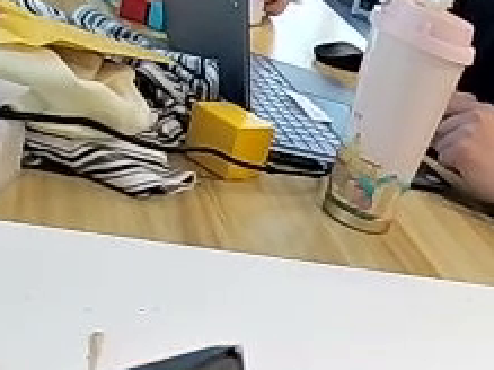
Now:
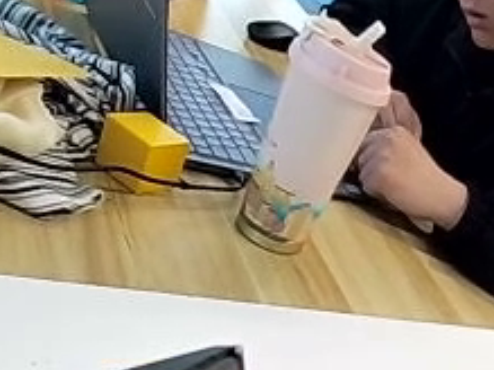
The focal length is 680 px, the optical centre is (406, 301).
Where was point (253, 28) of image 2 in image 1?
[319, 49]
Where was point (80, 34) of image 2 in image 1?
[162, 46]
